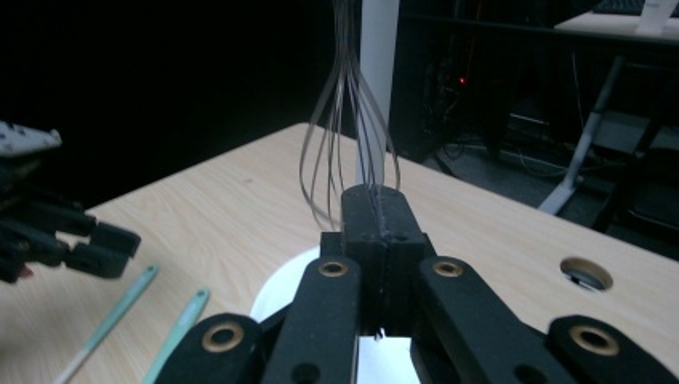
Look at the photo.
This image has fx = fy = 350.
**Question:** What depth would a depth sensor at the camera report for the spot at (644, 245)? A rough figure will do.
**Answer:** Roughly 1277 mm.

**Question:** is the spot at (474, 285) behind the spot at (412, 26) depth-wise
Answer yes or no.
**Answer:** No.

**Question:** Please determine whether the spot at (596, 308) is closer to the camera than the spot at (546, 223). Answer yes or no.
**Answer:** Yes.

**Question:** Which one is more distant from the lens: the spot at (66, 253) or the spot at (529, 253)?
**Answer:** The spot at (529, 253).

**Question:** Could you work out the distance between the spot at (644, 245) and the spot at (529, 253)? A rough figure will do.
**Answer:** Roughly 1272 mm.

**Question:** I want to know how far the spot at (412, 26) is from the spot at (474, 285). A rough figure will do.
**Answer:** Roughly 1256 mm.

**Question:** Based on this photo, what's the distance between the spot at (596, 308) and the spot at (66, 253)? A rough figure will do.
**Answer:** Roughly 476 mm.

